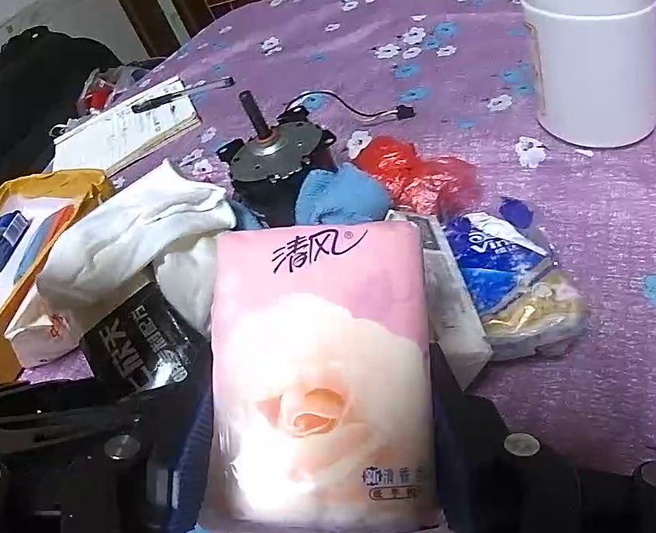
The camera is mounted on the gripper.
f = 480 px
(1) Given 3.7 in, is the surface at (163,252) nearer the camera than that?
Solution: No.
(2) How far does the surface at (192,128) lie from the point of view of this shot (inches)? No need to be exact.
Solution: The surface at (192,128) sits about 18 in away.
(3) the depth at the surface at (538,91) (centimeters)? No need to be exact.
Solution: The surface at (538,91) sits about 26 cm away.
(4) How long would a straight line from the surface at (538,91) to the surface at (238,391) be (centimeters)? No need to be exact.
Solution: ~25 cm
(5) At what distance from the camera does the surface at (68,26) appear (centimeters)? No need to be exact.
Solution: The surface at (68,26) sits about 147 cm away.
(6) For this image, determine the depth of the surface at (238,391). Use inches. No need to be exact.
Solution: It's roughly 4 in from the lens.
